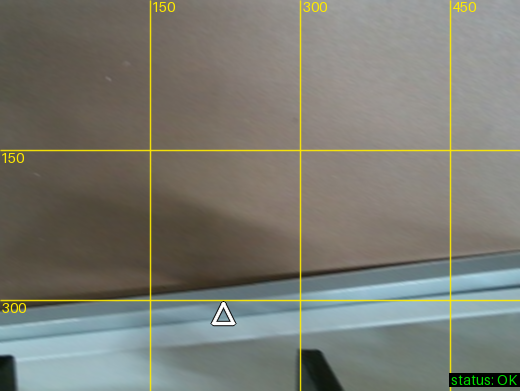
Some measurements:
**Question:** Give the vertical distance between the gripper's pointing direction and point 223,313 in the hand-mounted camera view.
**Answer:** 0.6 cm up

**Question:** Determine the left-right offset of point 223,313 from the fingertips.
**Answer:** 2.4 cm to the right

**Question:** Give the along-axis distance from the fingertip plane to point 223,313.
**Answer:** 3.1 cm

